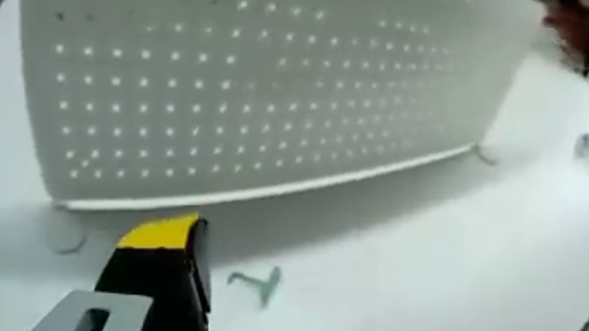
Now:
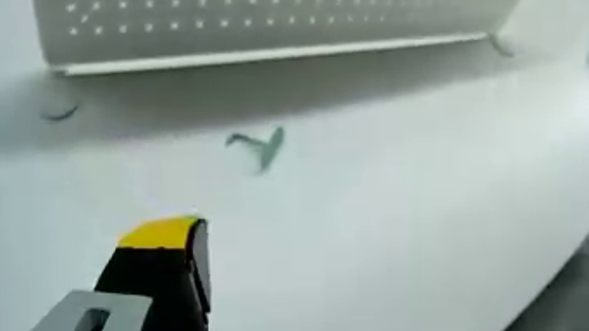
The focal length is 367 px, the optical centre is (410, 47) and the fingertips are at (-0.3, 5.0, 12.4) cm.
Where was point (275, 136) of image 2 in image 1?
[272, 274]
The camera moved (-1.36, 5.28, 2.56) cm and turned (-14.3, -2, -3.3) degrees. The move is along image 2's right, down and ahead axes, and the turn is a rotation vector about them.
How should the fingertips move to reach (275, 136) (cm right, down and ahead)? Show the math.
Same point in image 1: (272, 274)
Lens distortion: too large to triangulate
Estimated depth ~ 30.1 cm
Right of the camera ~ -11.9 cm
Down from the camera ~ 7.8 cm
Offset = (right, down, depth) - fingertips = (-11.9, 7.8, 30.1) - (-0.3, 5.0, 12.4) = (-11.6, 2.8, 17.7) cm
Between the fingers? no
